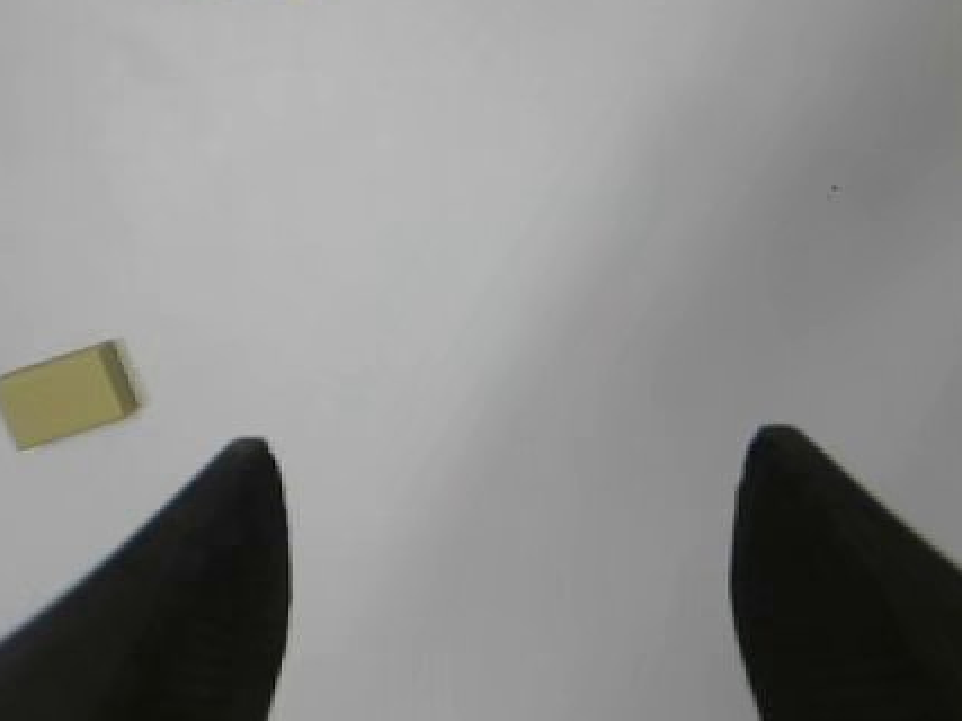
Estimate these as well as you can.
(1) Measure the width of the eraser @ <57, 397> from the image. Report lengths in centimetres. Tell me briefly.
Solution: Edge to edge, the eraser @ <57, 397> spans 2.2 cm.
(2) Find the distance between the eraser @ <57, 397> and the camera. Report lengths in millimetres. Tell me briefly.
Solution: The camera is separated from the eraser @ <57, 397> by 309 mm.
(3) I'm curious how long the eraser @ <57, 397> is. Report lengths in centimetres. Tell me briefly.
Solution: In real life, the eraser @ <57, 397> is about 3.4 cm long.
